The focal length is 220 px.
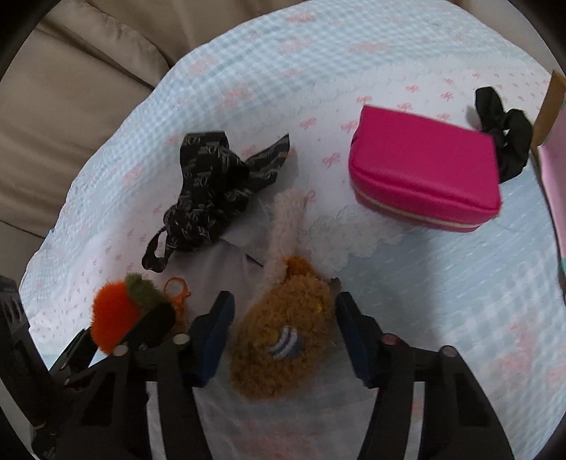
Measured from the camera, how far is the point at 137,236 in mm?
196

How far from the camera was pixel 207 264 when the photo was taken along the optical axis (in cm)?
15.5

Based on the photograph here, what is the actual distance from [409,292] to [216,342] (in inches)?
4.21

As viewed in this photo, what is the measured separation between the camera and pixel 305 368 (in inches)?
3.54

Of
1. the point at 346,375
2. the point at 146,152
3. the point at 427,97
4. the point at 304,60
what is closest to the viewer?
the point at 346,375

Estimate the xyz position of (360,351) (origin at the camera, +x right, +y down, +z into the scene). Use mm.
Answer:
(31, 44, 75)

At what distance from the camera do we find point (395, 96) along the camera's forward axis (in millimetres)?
141

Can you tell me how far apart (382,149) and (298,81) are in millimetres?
147

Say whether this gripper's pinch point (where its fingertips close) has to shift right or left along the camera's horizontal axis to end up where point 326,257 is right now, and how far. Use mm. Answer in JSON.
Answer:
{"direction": "right", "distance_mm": 26}

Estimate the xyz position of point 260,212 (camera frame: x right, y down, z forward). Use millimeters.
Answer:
(-16, -19, 152)

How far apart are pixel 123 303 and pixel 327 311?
0.139 metres

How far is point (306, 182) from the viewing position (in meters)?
0.148

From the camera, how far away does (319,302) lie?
0.100m

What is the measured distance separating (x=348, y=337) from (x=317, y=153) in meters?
0.125

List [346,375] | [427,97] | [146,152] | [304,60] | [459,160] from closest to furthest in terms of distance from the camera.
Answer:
[459,160], [346,375], [427,97], [304,60], [146,152]

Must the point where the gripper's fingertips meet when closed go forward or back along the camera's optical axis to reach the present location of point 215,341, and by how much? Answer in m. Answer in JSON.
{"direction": "back", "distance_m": 0.046}

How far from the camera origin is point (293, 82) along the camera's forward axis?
0.594ft

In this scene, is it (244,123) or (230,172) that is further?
(244,123)

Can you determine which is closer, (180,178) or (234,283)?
(234,283)

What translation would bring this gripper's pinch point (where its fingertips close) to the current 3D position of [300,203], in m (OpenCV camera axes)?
(0.011, -0.060, 0.013)

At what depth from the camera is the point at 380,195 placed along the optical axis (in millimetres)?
101

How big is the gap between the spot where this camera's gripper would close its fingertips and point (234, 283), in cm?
3.8

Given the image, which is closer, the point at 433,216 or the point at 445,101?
the point at 433,216

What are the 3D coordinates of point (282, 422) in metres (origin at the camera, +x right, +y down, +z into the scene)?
(0.000, 0.124, 0.110)

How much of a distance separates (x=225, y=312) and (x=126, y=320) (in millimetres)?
87

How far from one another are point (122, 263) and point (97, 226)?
0.407ft

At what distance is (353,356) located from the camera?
0.264 feet
